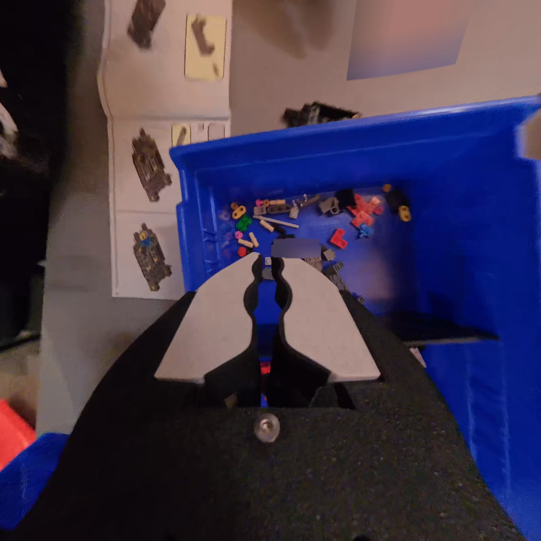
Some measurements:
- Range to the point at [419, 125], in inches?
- The depth is 5.3in.
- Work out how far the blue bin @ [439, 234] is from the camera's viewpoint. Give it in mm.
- I'd say 198mm.
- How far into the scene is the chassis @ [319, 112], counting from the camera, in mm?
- That's 222mm.
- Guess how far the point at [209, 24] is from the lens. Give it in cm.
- It's about 22.1cm away.
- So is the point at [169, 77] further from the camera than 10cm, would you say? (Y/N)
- Y
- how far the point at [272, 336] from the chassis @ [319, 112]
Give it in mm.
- My estimate is 221mm.
